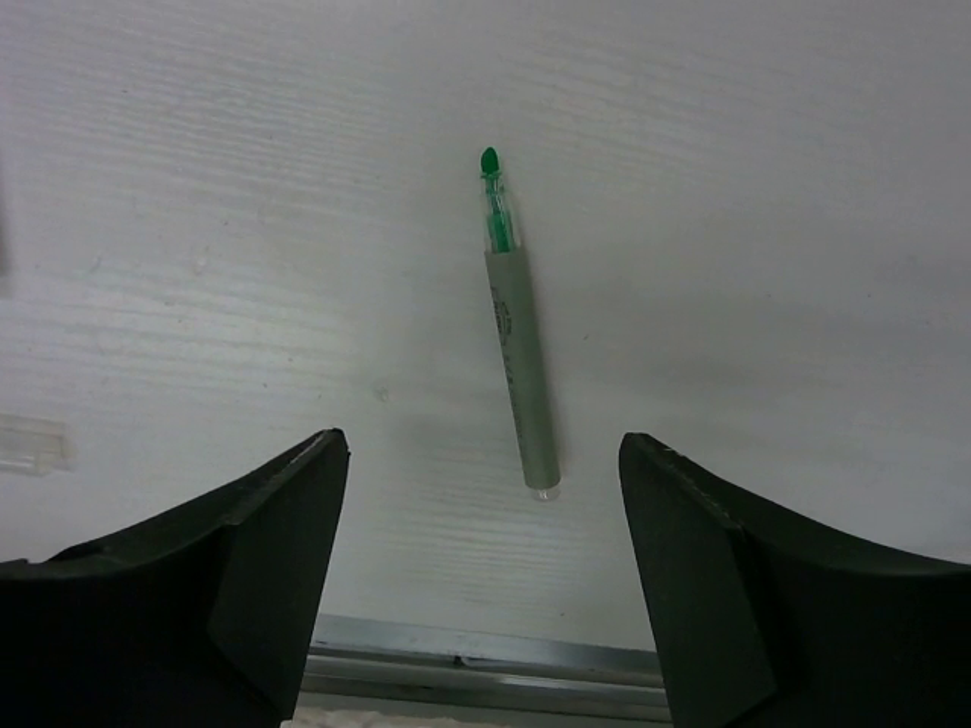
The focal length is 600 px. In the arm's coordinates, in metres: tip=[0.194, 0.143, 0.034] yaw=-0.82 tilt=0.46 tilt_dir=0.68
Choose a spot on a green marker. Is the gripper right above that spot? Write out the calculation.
Green marker: at (507, 264)
Spot straight below the gripper: (477, 387)
Gap right in the picture ≈ 0.009 m
Gap up in the picture ≈ 0.039 m
Picture right, in the arm's axes = (cos(yaw), sin(yaw)) = (cos(-0.82), sin(-0.82)) = (0.682, -0.731)
Picture up, in the arm's axes = (-sin(yaw), cos(yaw)) = (0.731, 0.682)
Move = gap right · picture right + gap up · picture up = 0.009 · (0.682, -0.731) + 0.039 · (0.731, 0.682) = (0.035, 0.020) m
Target = tip + move = (0.194, 0.143) + (0.035, 0.020) = (0.229, 0.163) m
Distance to move = √(0.035² + 0.020²) = 0.040 m
Lined up (within 0.02 m)? 0.040 ≥ 0.02, so no
